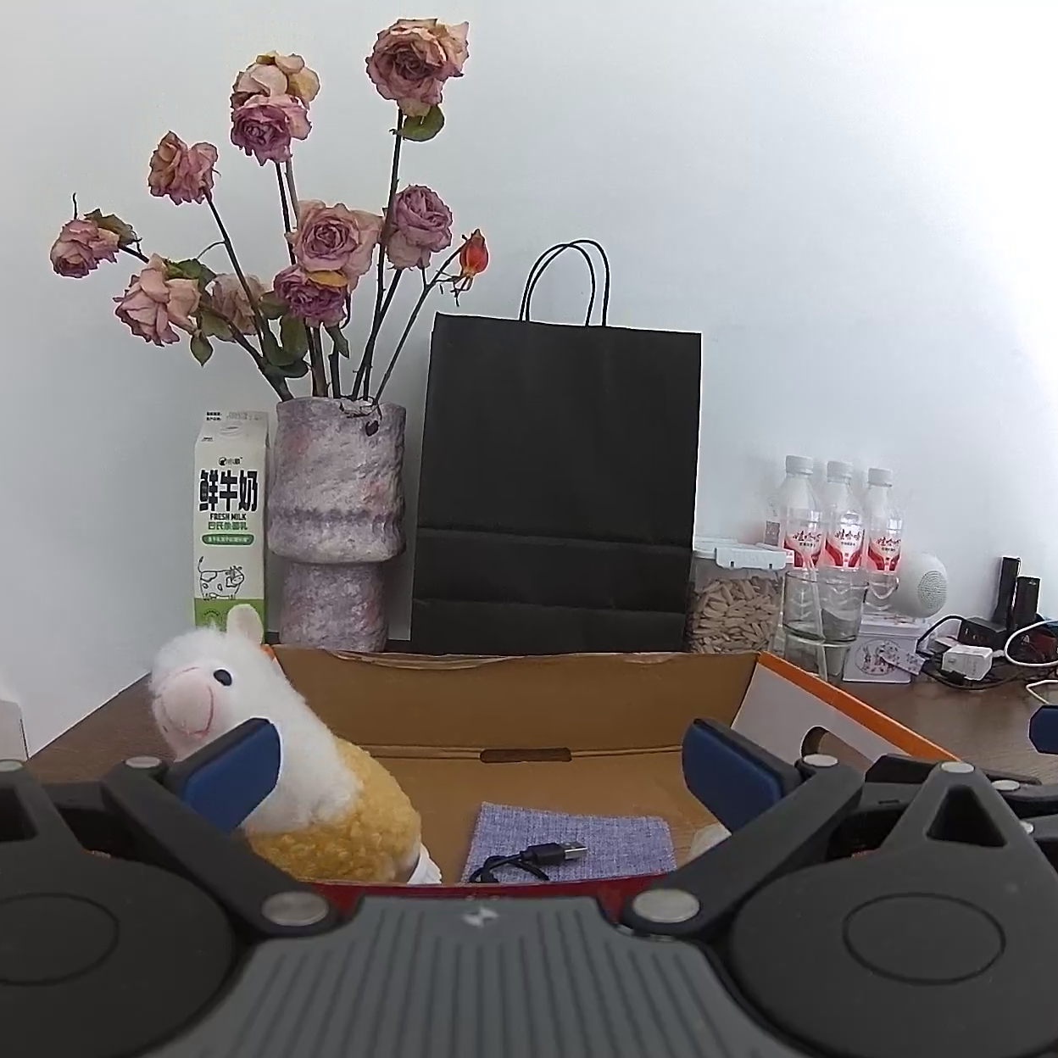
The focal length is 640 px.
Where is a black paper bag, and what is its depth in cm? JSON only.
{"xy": [555, 507], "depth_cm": 56.8}
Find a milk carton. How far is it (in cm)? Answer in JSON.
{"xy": [231, 449], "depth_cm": 57.1}
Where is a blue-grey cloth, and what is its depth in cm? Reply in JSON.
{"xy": [621, 843], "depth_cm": 28.9}
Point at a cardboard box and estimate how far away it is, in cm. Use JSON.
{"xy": [560, 732], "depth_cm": 39.9}
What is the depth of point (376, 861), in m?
0.202
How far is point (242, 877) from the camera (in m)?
0.063
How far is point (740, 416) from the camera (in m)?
0.663
